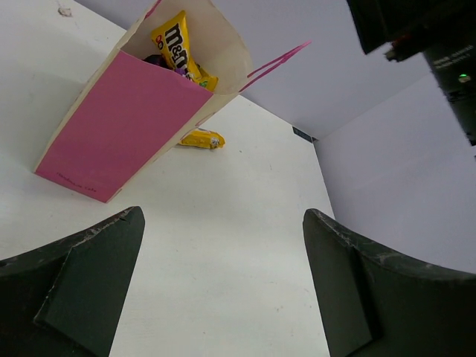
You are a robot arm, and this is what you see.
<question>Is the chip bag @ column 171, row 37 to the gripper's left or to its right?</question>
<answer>left</answer>
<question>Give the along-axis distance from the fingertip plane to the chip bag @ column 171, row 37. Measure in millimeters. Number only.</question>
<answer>334</answer>
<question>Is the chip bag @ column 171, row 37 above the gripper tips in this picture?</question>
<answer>yes</answer>
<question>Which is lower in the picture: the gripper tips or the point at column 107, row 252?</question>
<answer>the point at column 107, row 252</answer>
